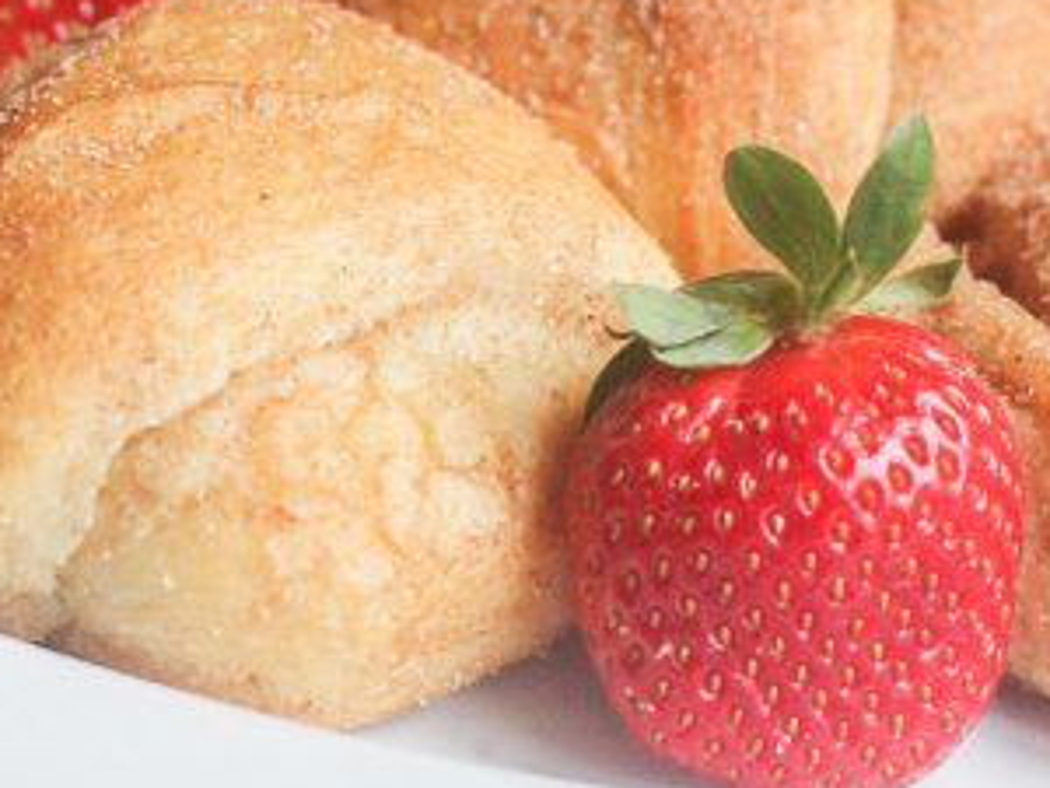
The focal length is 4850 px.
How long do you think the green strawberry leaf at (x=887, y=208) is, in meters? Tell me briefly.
It's 0.014 m long.
